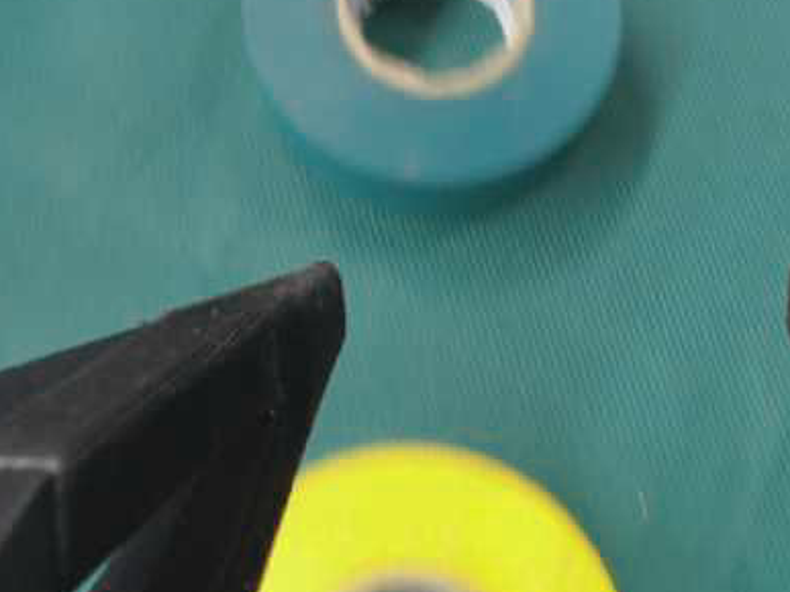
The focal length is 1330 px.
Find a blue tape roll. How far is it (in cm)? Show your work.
Position in the image: (401, 148)
Edge pixels: (245, 28), (619, 28)
Apparent size = 619 - 245 = 374 px
True size ≈ 7.1 cm
Distance = focal length * true size / apparent size = 1330 * 7.1 / 374 = 25.2 cm
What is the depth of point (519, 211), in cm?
26.2
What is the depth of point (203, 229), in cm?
25.3
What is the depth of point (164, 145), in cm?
25.8
